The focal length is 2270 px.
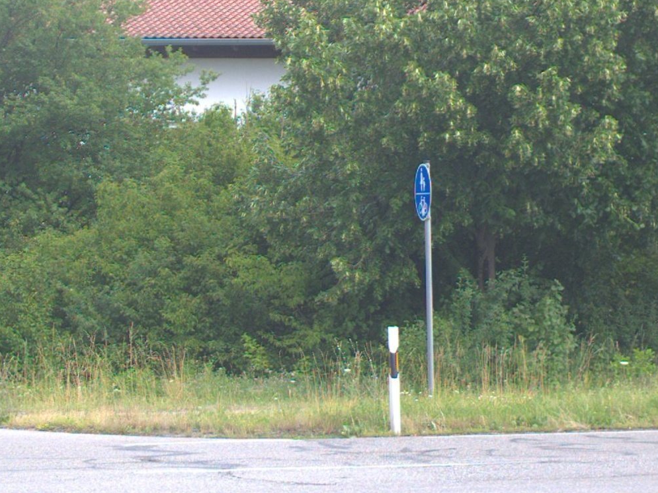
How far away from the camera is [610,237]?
30888mm

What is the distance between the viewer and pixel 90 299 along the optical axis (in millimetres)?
32907

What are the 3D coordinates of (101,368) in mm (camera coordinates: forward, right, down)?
(32267, -3249, 1730)

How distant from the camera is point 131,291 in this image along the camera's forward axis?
32.2 meters

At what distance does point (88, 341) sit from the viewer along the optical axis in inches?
1270

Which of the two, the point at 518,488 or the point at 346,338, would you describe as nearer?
the point at 518,488

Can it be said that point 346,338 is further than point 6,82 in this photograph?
No

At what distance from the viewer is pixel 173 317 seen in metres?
32.4

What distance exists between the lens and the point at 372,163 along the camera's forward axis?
29209 mm

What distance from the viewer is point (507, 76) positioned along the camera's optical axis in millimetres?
28810

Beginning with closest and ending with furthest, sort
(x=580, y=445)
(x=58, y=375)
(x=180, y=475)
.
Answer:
(x=180, y=475)
(x=580, y=445)
(x=58, y=375)

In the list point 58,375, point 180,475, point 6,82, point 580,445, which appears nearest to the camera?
point 180,475

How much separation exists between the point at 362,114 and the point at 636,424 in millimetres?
8659

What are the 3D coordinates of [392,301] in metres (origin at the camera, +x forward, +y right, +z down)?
(32.47, 0.91, 0.79)

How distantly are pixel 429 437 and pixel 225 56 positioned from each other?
26404 millimetres

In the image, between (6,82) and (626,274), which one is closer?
(626,274)

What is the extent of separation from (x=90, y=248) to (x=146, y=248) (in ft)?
3.85

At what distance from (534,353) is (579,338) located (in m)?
0.65

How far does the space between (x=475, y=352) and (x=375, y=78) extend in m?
3.96

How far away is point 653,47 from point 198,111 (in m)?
10.0

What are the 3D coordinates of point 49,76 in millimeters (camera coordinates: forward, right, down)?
(35978, -4445, -2686)

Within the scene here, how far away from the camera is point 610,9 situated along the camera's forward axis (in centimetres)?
2856

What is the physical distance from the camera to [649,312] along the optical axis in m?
34.1
